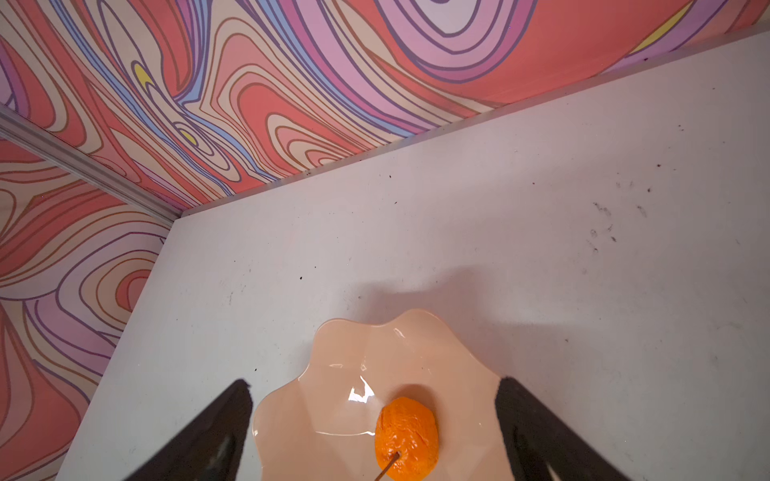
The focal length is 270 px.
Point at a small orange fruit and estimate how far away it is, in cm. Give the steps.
Location: (407, 431)
Endpoints: (375, 439), (438, 439)
Size in the image = 438 − 375 = 63 px
Physical size ≈ 5.0 cm
Distance from the camera = focal length × physical size / size in the image = 270 × 5.0 / 63 = 21.4 cm
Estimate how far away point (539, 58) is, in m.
0.33
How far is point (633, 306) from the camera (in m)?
0.21
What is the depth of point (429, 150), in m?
0.39
